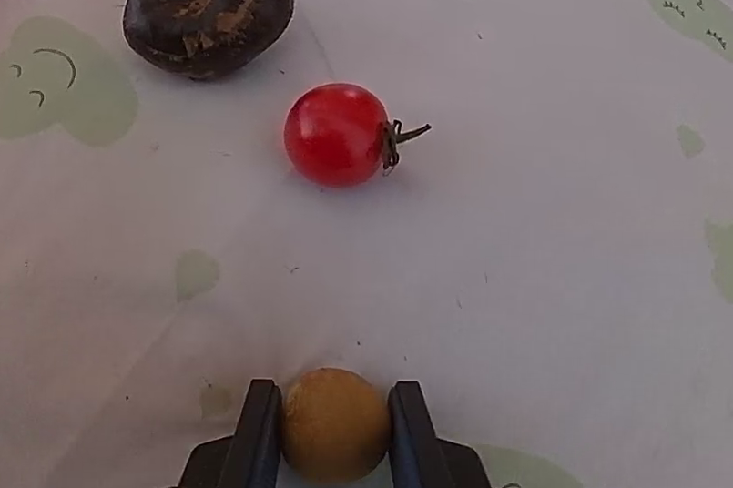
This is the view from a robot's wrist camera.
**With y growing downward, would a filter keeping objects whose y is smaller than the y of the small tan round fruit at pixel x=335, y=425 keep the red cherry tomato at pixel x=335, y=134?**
yes

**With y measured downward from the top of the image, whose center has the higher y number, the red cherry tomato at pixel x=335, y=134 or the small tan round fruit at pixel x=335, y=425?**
the small tan round fruit

